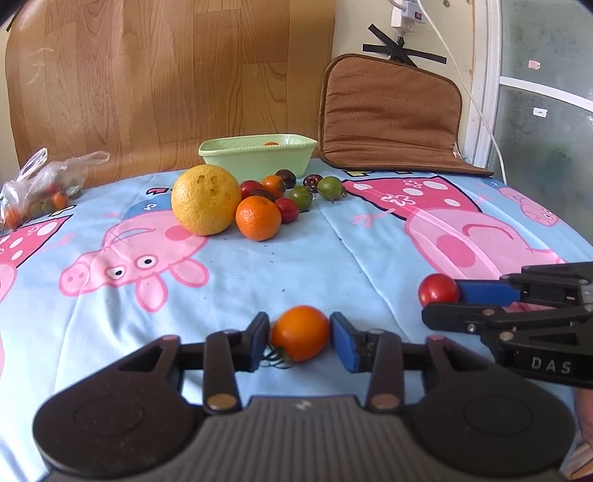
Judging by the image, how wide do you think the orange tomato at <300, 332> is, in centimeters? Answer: 3.1 cm
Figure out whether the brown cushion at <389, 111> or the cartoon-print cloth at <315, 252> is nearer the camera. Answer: The cartoon-print cloth
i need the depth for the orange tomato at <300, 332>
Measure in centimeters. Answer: 13.1 cm
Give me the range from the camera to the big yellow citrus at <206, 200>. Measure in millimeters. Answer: 221 mm
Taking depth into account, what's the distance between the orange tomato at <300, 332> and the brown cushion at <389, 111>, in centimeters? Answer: 55.5 cm
